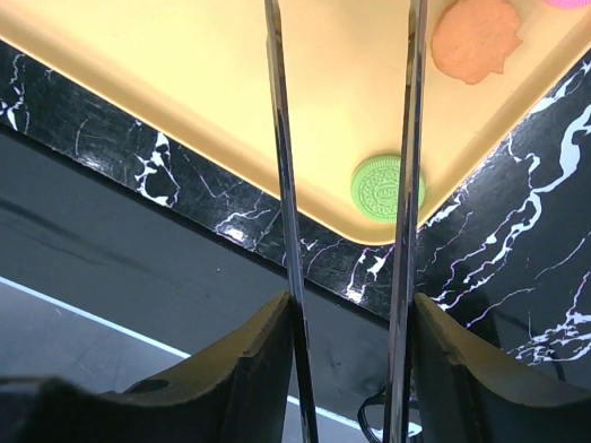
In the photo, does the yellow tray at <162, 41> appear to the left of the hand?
yep
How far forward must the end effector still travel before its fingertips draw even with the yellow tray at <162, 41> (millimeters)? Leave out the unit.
145
